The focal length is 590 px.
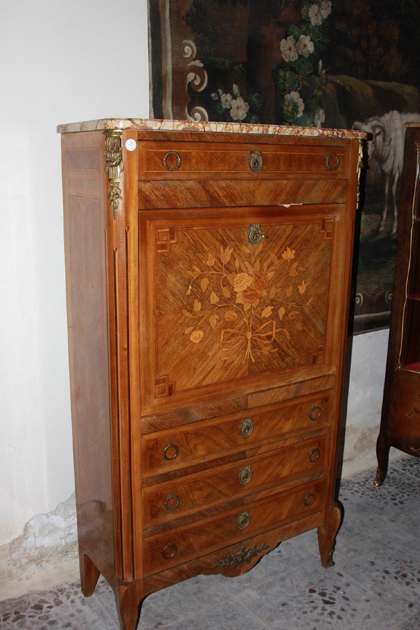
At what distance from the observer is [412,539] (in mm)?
2710

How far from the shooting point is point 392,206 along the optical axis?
124 inches

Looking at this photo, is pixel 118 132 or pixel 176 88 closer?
pixel 118 132

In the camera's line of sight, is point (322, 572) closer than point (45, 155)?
No

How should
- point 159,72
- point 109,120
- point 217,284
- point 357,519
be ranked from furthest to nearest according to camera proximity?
point 357,519
point 159,72
point 217,284
point 109,120

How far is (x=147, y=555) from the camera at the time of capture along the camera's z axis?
1.91 metres

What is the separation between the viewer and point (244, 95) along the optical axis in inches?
96.3

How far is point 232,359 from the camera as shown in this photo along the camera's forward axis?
1.96 metres

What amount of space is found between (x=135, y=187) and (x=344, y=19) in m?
1.72

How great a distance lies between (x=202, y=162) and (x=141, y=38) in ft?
2.47

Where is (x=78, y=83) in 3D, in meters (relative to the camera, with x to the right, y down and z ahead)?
(-0.46, -0.81, 2.07)

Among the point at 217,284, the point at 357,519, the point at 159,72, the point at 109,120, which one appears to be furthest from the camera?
the point at 357,519

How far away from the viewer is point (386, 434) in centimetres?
313

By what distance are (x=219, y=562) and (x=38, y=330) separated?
105 centimetres

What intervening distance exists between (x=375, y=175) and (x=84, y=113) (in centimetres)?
159

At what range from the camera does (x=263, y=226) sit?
6.28 ft

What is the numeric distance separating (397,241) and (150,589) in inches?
80.8

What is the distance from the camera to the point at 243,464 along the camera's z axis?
2.06 meters

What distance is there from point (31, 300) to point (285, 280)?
917 mm

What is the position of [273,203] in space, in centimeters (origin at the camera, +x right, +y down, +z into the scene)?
(20, -36, 191)

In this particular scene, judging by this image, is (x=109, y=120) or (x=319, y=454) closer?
(x=109, y=120)

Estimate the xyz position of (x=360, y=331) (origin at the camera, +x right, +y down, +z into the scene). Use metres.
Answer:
(0.81, 0.09, 3.18)

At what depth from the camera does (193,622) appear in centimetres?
219
